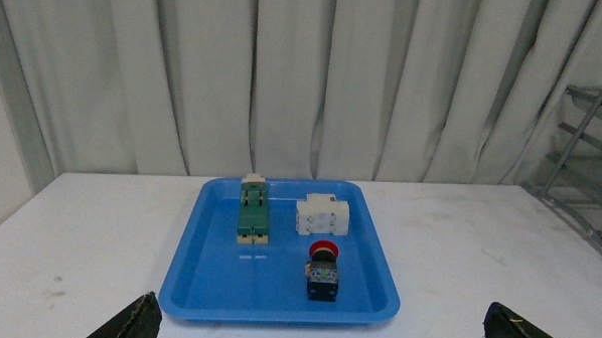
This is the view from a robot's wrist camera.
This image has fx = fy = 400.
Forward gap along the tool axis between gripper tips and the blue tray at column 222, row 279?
~324mm
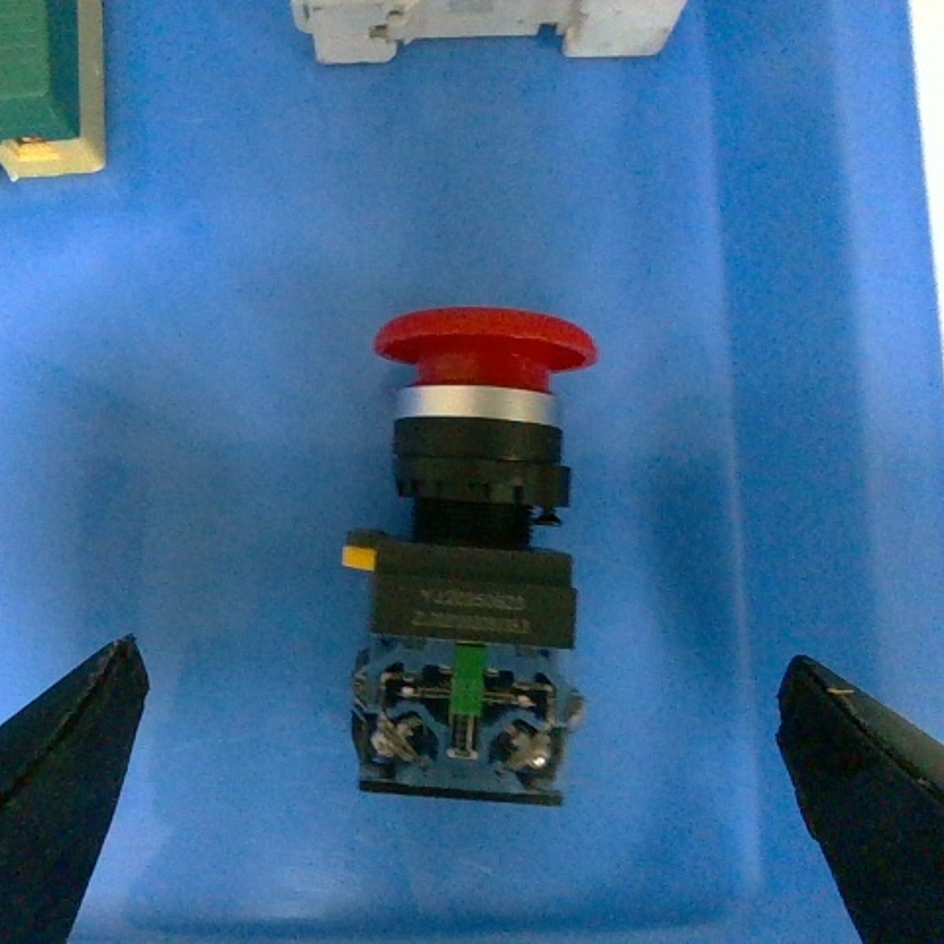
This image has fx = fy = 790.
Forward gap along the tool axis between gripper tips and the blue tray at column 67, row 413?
~68mm
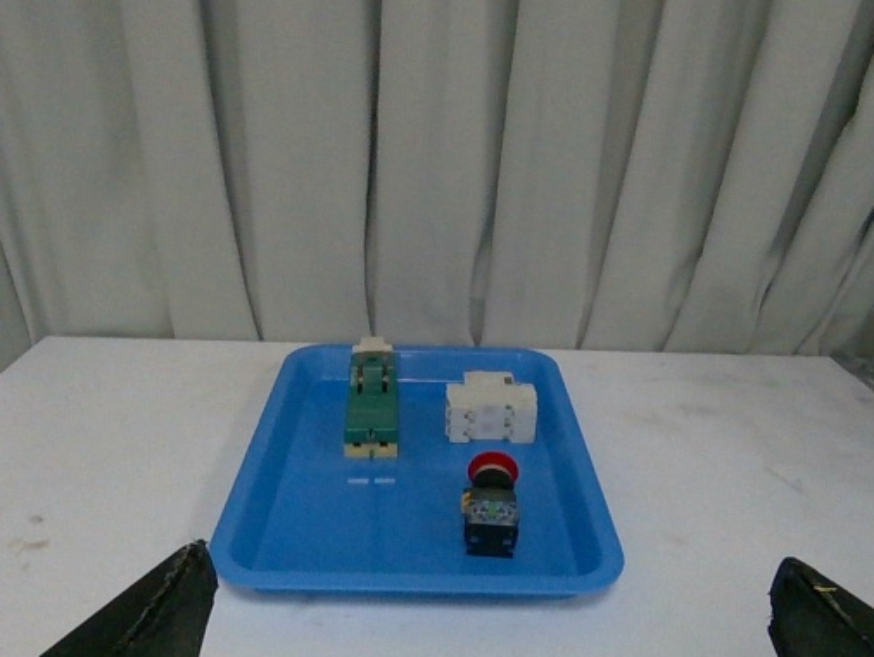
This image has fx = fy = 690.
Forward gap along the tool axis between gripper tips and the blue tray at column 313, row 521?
~319mm
